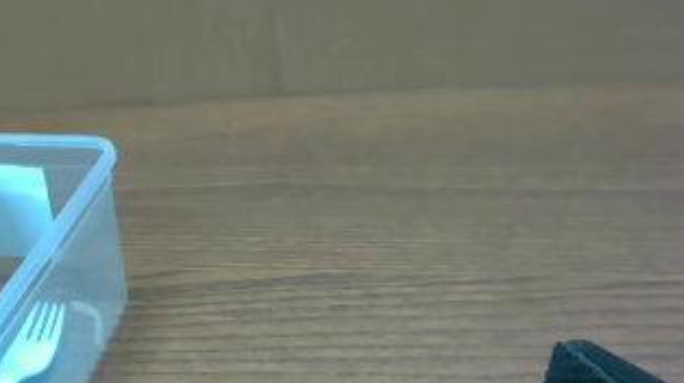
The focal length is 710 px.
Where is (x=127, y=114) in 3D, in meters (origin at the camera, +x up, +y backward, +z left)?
(0.070, -0.627, 0.197)

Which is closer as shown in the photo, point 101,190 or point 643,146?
point 101,190

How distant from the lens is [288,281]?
1.357ft

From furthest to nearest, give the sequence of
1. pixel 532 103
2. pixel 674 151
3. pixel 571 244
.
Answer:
pixel 532 103 > pixel 674 151 > pixel 571 244

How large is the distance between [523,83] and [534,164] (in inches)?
5.23

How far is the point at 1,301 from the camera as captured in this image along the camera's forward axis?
0.828 ft

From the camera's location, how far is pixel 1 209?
383mm

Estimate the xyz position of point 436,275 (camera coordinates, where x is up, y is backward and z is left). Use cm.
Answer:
(-4.5, -41.5, -4.9)

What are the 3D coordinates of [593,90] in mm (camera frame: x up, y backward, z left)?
(83, -611, -196)

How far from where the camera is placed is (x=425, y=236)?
448 millimetres

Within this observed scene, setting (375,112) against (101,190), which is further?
(375,112)

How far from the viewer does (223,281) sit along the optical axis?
16.34 inches

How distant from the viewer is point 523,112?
58.4cm

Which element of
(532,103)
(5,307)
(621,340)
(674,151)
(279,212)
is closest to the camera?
(5,307)

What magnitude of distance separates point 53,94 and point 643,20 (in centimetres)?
51.1

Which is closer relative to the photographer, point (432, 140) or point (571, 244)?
point (571, 244)

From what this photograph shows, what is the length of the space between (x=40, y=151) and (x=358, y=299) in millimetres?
191

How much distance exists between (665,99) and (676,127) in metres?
0.047

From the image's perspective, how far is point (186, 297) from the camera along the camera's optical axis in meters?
0.404

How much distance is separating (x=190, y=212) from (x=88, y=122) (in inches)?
8.02

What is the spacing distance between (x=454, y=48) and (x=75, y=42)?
336 millimetres

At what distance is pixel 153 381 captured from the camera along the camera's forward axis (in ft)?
1.144

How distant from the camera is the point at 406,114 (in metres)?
0.592
